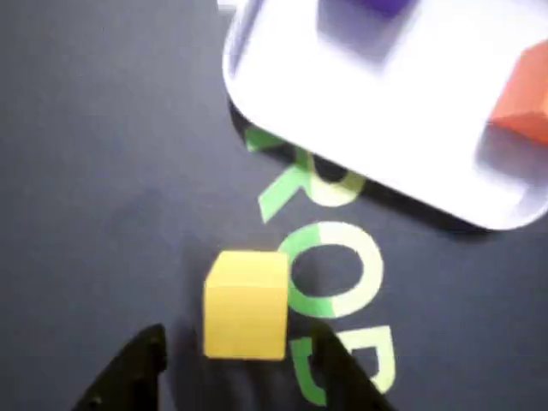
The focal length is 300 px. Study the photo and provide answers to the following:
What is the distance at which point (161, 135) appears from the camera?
0.392 feet

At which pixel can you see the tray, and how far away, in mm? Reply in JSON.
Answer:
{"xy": [411, 137], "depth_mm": 118}

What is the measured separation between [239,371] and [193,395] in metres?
0.027

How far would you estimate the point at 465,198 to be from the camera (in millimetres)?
123

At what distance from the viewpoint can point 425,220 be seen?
124 millimetres

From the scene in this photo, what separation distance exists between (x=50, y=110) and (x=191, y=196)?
0.212 feet

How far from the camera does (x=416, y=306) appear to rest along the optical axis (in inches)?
5.17

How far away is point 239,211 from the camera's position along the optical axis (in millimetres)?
125

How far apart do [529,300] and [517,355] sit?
0.093ft

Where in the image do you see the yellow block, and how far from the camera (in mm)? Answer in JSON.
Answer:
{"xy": [245, 301], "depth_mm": 97}

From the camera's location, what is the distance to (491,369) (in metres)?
0.136

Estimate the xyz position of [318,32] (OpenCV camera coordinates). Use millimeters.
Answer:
(17, -66, 112)

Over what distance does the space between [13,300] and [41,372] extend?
41 millimetres

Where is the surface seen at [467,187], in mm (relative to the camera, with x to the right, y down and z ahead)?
(79, -9, 122)

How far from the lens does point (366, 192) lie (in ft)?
0.404

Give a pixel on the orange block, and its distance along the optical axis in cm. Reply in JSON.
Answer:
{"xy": [524, 98], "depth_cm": 10.0}

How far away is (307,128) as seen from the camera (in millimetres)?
118
